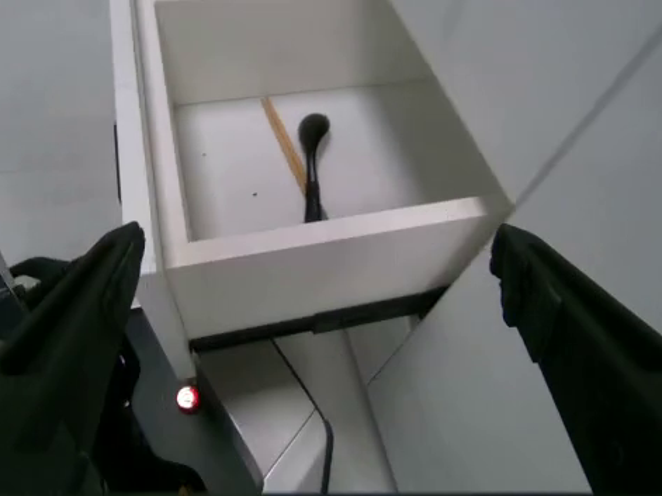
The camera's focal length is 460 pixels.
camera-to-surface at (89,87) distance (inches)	39.6
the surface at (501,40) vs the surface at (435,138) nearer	surface at (501,40)
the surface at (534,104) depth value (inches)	10.3
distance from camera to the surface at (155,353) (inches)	20.4
